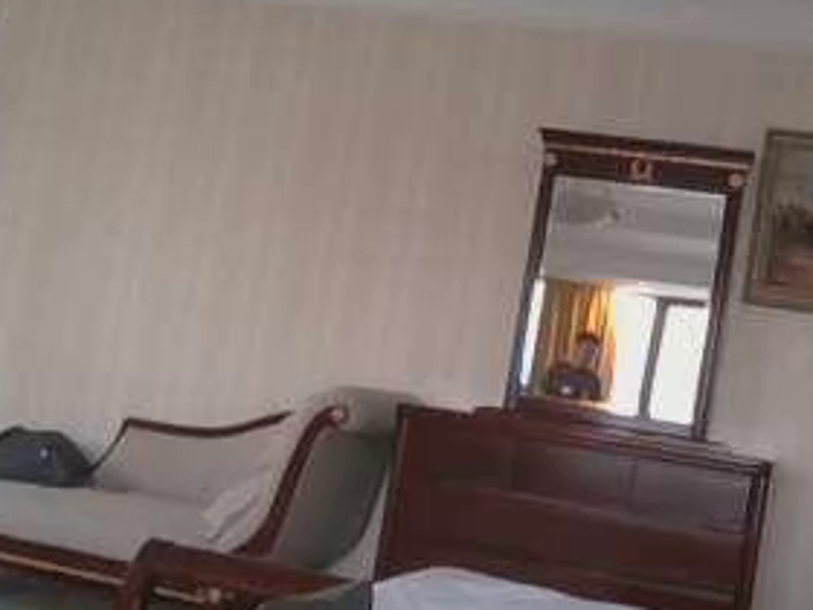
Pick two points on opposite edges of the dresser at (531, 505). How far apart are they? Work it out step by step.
Actual size ≈ 109.8 cm
Edges: (389, 484), (759, 540)
Size in pixels = √((759 - 389)² + (540 - 484)²) = 374 px
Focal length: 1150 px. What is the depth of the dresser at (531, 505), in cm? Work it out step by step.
Depth = focal length · actual size / size in pixels = 1150 · 109.8 / 374 = 337.6 cm
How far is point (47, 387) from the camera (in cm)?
408.2
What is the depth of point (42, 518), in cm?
335.8
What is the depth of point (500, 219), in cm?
387.0
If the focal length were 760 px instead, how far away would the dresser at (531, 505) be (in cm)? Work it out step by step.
Depth = focal length · actual size / size in pixels = 760 · 109.8 / 374 = 223.1 cm
